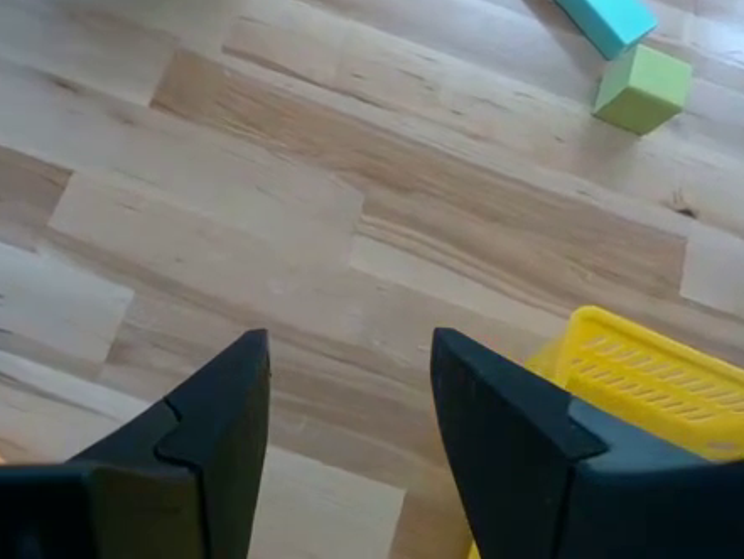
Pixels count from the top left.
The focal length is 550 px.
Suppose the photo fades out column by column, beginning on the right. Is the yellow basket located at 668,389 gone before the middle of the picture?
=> yes
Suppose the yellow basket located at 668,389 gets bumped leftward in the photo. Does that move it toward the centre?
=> yes
